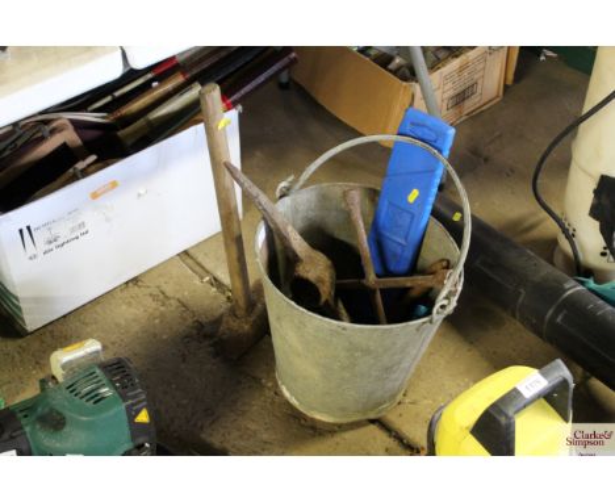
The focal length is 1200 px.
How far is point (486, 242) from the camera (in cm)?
200.9
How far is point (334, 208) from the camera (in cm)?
185.1
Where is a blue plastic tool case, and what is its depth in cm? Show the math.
Pixel: (408, 195)
Opposite edges: (387, 275), (430, 116)
Span in the image = sqrt((430 - 387)^2 + (275 - 116)^2) = 165 px
Real span ≈ 24.5 cm
Distance = focal length * real span / span in the image = 1200 * 24.5 / 165 = 178.2 cm
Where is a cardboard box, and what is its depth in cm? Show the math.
Pixel: (394, 95)
Opposite edges: (295, 79), (502, 87)
Span in the image = sqrt((502 - 295)^2 + (87 - 79)^2) = 207 px
Real span ≈ 41.5 cm
Distance = focal length * real span / span in the image = 1200 * 41.5 / 207 = 240.6 cm
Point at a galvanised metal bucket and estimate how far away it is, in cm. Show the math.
Pixel: (351, 348)
Opposite edges: (338, 422), (372, 138)
Span in the image = sqrt((372 - 338)^2 + (422 - 138)^2) = 286 px
Real span ≈ 42.3 cm
Distance = focal length * real span / span in the image = 1200 * 42.3 / 286 = 177.5 cm
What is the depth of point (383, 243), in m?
1.844
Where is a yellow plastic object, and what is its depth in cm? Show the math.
Pixel: (527, 421)
Opposite edges: (438, 419), (569, 423)
Span in the image = sqrt((569 - 438)^2 + (423 - 419)^2) = 131 px
Real span ≈ 16.7 cm
Distance = focal length * real span / span in the image = 1200 * 16.7 / 131 = 153.0 cm
